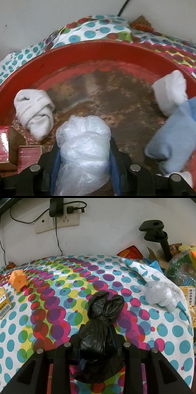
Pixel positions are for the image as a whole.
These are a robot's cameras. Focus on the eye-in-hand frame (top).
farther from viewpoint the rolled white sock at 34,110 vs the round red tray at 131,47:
the round red tray
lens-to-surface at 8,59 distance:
511mm
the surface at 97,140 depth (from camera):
99mm
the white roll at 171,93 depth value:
156mm
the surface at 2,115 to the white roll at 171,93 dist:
229mm
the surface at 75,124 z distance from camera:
109mm
